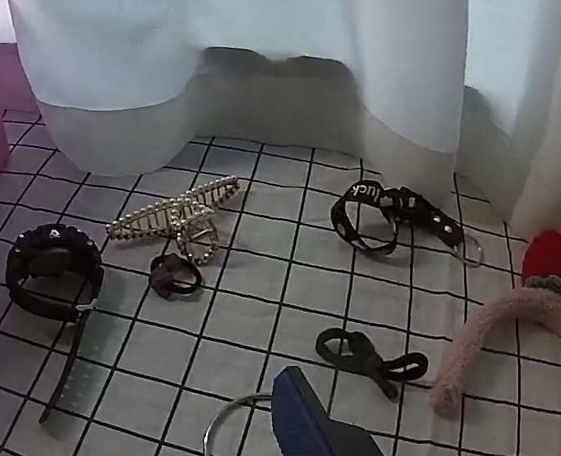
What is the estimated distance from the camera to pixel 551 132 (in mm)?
345

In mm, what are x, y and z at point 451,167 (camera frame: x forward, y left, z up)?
(393, -140, 48)

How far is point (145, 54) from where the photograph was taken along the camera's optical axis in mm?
366

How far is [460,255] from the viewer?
0.399 metres

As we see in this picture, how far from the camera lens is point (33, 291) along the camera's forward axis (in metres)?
0.339

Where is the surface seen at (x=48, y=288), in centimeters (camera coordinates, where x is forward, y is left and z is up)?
(34.3, 16.9, -4.5)

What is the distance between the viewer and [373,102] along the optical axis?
1.306 feet

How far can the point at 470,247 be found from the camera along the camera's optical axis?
16.05 inches

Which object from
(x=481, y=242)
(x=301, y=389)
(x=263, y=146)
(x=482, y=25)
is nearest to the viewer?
(x=301, y=389)

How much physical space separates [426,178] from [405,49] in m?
0.109

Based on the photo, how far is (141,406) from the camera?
0.294m

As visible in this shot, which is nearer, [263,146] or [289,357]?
[289,357]

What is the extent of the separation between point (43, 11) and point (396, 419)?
1.213 feet

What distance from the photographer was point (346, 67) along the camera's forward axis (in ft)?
1.364

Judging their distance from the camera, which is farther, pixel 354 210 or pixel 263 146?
pixel 263 146

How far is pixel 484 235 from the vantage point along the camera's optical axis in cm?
42.1

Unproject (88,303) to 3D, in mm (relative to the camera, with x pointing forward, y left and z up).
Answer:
(313, 124, -50)

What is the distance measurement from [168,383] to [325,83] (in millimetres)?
279

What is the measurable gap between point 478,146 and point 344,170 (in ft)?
0.432

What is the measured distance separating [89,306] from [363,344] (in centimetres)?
18.4

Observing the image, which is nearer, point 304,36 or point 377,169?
point 304,36

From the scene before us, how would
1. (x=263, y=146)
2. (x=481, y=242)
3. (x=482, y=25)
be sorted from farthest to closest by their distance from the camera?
(x=263, y=146) → (x=481, y=242) → (x=482, y=25)

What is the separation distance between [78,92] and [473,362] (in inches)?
14.30
